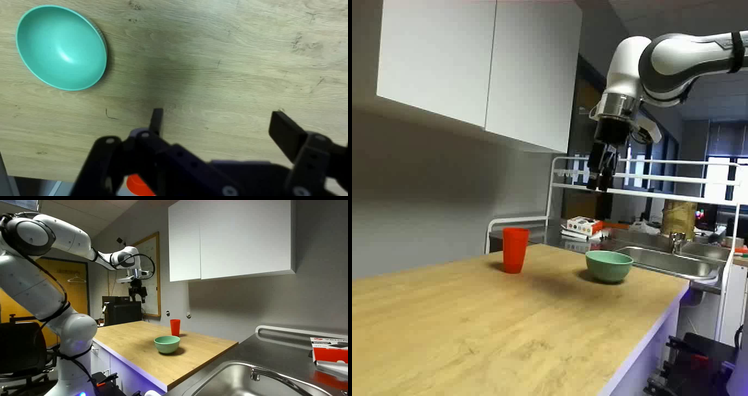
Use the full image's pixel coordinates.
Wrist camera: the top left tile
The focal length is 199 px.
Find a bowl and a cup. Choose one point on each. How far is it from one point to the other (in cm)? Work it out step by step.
Bowl: at (62, 49), depth ~ 41.2 cm
Cup: at (139, 186), depth ~ 43.5 cm
Offset in the image plane ~ 33.1 cm
Depth offset = 43.5 - 41.2 = 2.3 cm
Straight-line distance = sqrt(offset in the image plane**2 + depth offset**2) = sqrt(33.1**2 + 2.3**2) = 33.2 cm
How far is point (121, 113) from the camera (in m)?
0.50
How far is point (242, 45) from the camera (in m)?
0.42
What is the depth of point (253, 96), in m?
0.48
